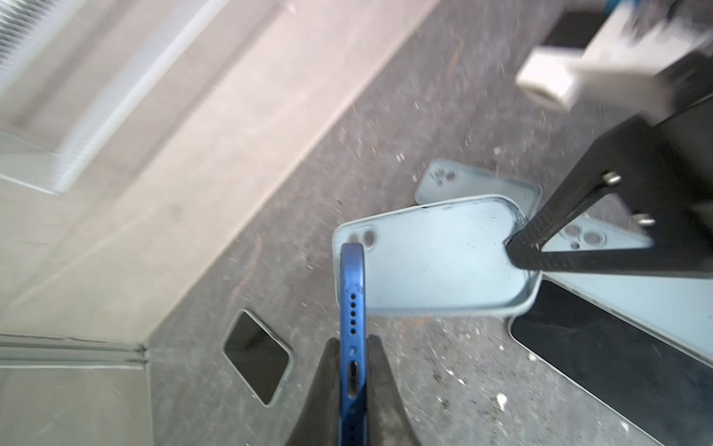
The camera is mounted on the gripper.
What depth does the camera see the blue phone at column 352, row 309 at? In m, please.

0.087 m

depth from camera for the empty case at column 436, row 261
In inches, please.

7.4 in

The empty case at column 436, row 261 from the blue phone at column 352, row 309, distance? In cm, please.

11.7 cm

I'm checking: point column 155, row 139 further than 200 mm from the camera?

yes

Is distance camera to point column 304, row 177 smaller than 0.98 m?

yes

